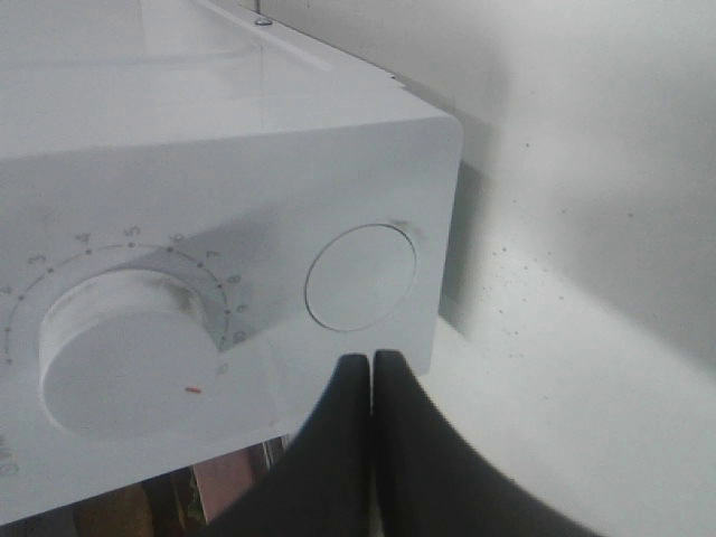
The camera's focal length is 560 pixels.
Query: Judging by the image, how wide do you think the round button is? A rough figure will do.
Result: roughly 3 centimetres
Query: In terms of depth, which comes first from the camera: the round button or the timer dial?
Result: the timer dial
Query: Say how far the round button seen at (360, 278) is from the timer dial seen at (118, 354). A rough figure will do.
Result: Looks like 7 centimetres.
